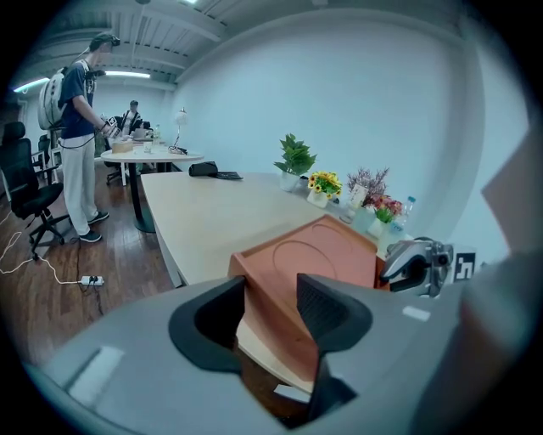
What's the distance to pixel (262, 104) from the camera position (cm)? Leave out the unit. 116.6
Tell me the distance from the viewpoint to the box at (305, 259). Answer in cm. Leave out the unit. 14.8
How far away from the viewer does pixel (250, 137) sit (cm)? Leave out the unit. 135.3
In three-dimensional space, how far apart are pixel (338, 202) and the box at (305, 259) (cm)? Leave out the unit. 75.6
